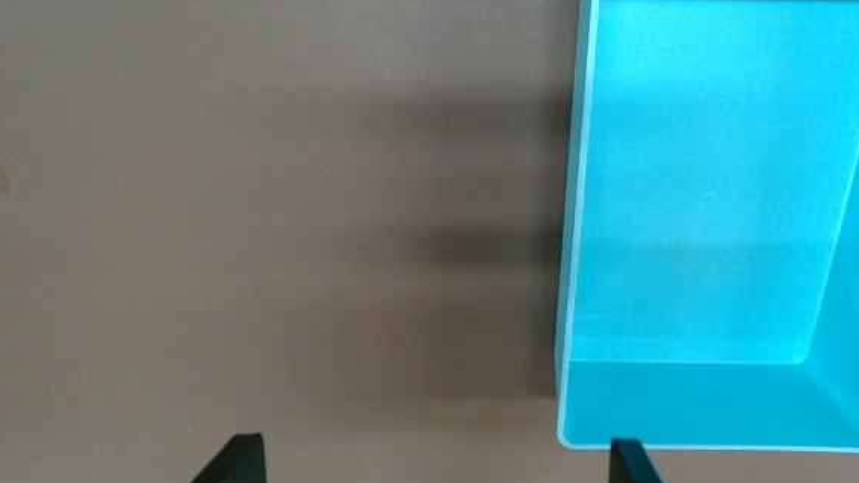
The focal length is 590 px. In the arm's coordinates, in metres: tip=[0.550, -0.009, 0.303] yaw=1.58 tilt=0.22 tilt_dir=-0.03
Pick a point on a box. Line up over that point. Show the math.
Box: at (735, 209)
Going straight down, the gripper lands at: (466, 189)
Offset right in the picture ≈ 0.212 m
Offset up in the picture ≈ -0.019 m
Picture right, in the arm's axes = (cos(yaw), sin(yaw)) = (cos(1.58), sin(1.58)) = (-0.009, 1.000)
Picture up, in the arm's axes = (-sin(yaw), cos(yaw)) = (-1.000, -0.009)
Move = offset right * picture right + offset up * picture up = 0.212 * (-0.009, 1.000) + (-0.019) * (-1.000, -0.009) = (0.017, 0.212) m
Goal = tip + move = (0.550, -0.009) + (0.017, 0.212) = (0.567, 0.203) m
Length of the move = sqrt(0.017^2 + 0.212^2) = 0.213 m
Lined up to begin with (within 0.02 m)? 0.213 >= 0.02, so no
